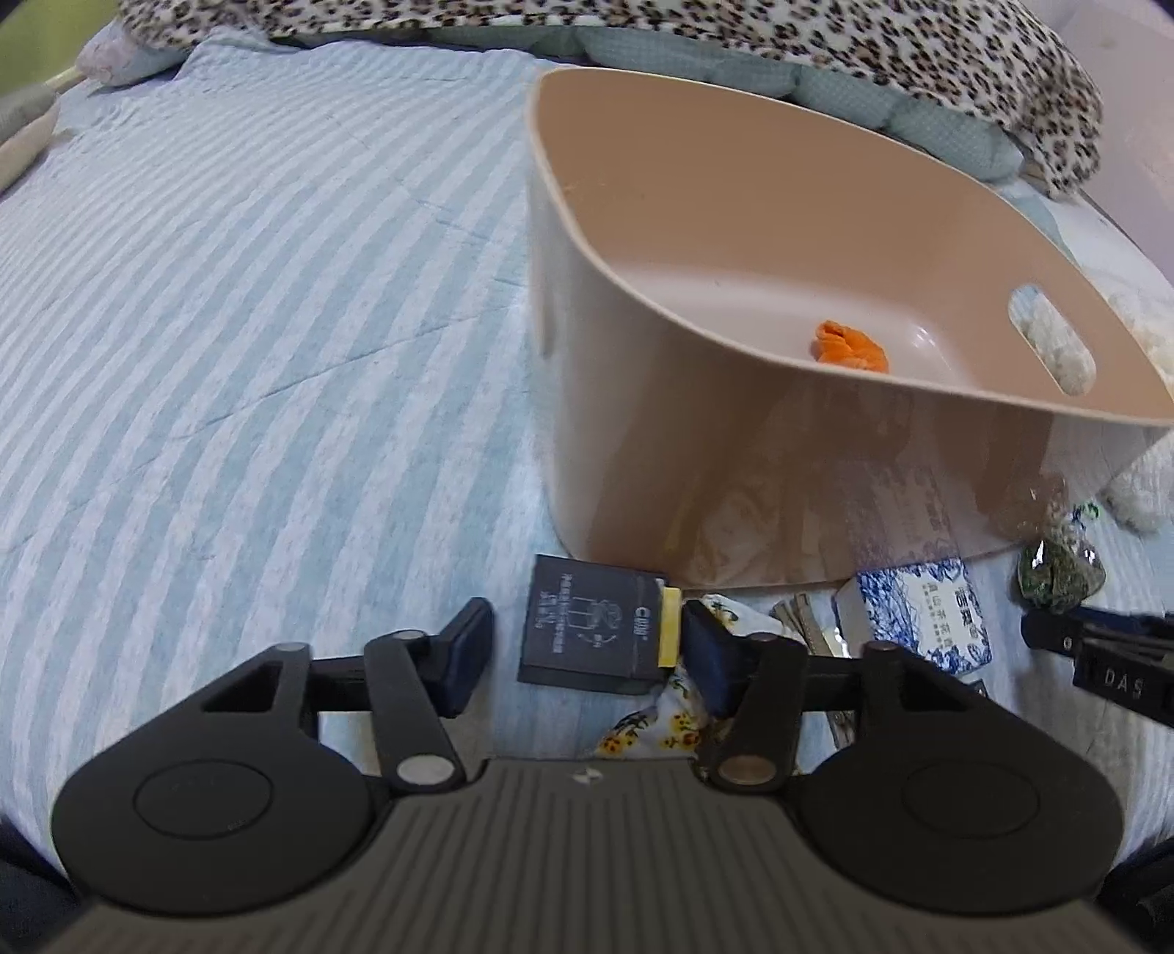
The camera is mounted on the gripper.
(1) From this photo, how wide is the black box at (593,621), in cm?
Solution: 3.5
